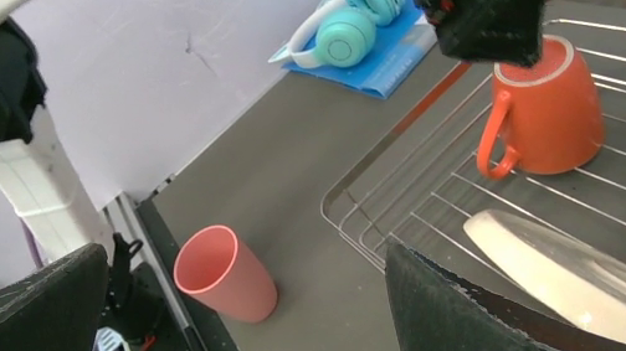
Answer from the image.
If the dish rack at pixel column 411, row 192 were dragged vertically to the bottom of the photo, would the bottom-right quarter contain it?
yes

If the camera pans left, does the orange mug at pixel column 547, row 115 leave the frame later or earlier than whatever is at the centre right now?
earlier

